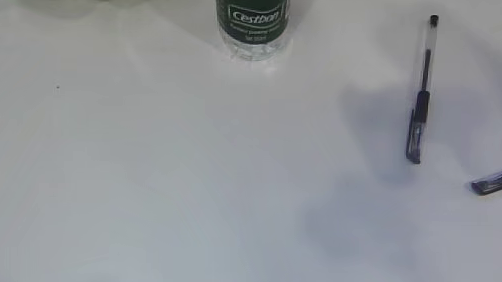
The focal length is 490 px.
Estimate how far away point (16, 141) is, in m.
0.38
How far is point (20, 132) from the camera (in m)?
0.39
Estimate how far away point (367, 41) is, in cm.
44.4
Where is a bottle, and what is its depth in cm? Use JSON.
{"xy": [253, 16], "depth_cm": 37.2}
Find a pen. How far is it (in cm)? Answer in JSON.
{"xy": [419, 111], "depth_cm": 41.7}
